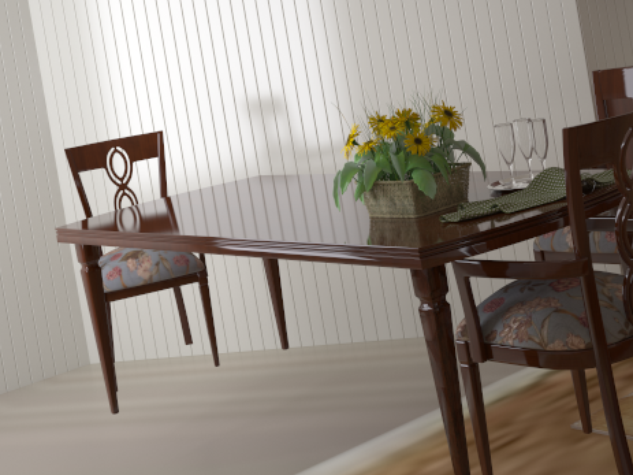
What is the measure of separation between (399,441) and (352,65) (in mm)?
1521

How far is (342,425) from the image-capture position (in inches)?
151

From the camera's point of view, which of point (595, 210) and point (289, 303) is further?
point (289, 303)

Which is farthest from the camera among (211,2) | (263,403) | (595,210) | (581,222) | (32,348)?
(32,348)

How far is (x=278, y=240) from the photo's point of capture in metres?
2.67

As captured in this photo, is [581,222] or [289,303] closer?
[581,222]

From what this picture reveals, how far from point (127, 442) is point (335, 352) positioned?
36.8 inches

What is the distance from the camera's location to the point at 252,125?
4703 millimetres

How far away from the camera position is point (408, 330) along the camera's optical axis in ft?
15.3

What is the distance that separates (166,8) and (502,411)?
2.08 meters

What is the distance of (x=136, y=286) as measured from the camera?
386 centimetres

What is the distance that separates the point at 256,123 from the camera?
4.70m

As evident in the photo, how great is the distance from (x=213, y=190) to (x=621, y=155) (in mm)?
1727

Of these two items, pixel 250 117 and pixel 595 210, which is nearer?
pixel 595 210

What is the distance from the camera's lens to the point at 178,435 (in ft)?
13.2

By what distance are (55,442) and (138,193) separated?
3.71ft

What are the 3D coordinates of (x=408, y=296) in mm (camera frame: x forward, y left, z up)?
(4638, -345, -215)

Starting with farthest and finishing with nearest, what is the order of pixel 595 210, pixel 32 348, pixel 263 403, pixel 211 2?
pixel 32 348
pixel 211 2
pixel 263 403
pixel 595 210

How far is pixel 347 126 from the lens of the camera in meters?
4.57

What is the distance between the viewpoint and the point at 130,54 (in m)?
4.81

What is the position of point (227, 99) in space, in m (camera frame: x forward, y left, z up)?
(4.71, 0.35, 0.54)

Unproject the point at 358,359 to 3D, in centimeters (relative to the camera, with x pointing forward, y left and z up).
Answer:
(451, -15, -43)

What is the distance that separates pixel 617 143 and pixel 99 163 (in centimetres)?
230
